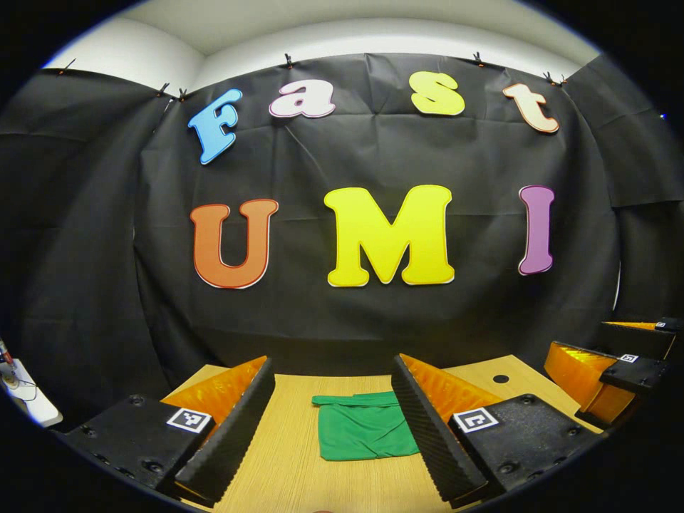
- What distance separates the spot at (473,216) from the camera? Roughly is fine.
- 60 centimeters
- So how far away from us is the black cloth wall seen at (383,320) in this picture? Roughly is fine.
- 62 centimeters
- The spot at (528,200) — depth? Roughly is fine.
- 51 centimeters
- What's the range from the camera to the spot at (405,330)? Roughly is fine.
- 62 centimeters
